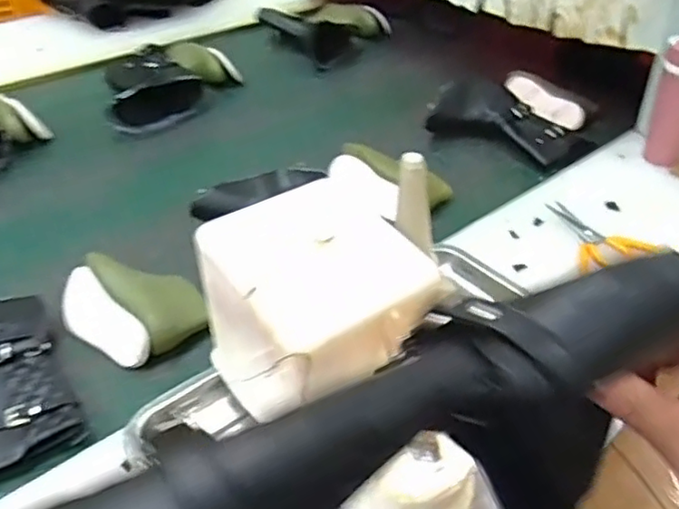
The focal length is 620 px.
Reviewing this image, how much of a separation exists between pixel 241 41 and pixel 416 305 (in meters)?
1.060

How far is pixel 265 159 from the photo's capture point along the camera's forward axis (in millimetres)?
1054

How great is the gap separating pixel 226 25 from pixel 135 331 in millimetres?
869

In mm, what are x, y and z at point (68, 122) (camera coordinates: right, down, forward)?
(-442, -219, 1108)

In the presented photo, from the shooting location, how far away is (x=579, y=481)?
0.275m

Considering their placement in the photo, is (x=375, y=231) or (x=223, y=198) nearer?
(x=375, y=231)

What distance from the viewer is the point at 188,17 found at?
4.480ft

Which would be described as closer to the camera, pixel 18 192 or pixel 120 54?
pixel 18 192

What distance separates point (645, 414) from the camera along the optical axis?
229mm

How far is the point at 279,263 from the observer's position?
17.59 inches

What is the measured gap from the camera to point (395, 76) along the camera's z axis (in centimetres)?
124.3

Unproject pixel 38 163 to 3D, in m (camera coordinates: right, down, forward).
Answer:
(-0.451, -0.139, 1.022)

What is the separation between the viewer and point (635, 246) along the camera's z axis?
0.697 metres

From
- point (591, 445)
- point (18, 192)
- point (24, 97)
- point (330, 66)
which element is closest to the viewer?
point (591, 445)

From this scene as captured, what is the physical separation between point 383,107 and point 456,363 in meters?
1.037

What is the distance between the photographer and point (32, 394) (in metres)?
0.628

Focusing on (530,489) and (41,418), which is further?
(41,418)

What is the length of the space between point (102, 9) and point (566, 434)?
129.4 cm

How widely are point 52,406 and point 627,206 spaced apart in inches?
26.90

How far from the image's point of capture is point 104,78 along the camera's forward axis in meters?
1.210

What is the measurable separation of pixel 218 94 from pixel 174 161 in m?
0.206

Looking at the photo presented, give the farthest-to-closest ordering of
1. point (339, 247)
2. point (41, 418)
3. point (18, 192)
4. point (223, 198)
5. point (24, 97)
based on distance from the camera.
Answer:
point (24, 97)
point (18, 192)
point (223, 198)
point (41, 418)
point (339, 247)

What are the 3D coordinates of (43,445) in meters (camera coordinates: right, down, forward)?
(-0.258, 0.170, 0.593)
